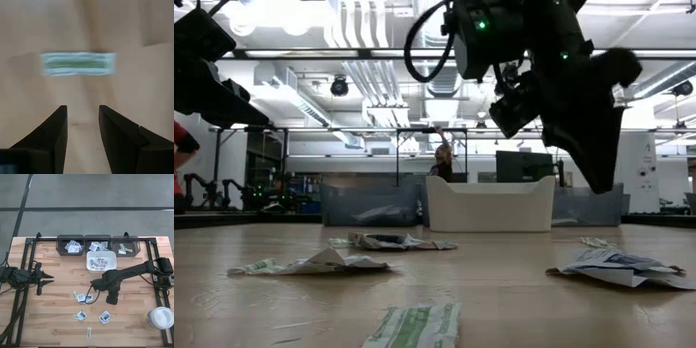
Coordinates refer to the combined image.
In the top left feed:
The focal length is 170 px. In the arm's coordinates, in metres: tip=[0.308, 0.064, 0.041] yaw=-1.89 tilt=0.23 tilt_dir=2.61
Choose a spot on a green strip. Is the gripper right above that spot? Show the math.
Green strip: pixel (78, 63)
Going straight down, the gripper lands at: (86, 71)
Error right in the image ≈ -0.007 m
Error up in the image ≈ 0.008 m
Image right, in the arm's axes = (cos(yaw), sin(yaw)) = (cos(-1.89), sin(-1.89)) = (-0.314, -0.949)
Image up, in the arm's axes = (-sin(yaw), cos(yaw)) = (0.949, -0.314)
Move = error right × image right + error up × image up = -0.007 × (-0.314, -0.949) + 0.008 × (0.949, -0.314) = (0.010, 0.004) m
New position = tip + move = (0.308, 0.064) + (0.010, 0.004) = (0.318, 0.068) m
Length of the move = √(0.010² + 0.004²) = 0.011 m
Lined up (within 0.02 m)? 0.011 < 0.02, so yes
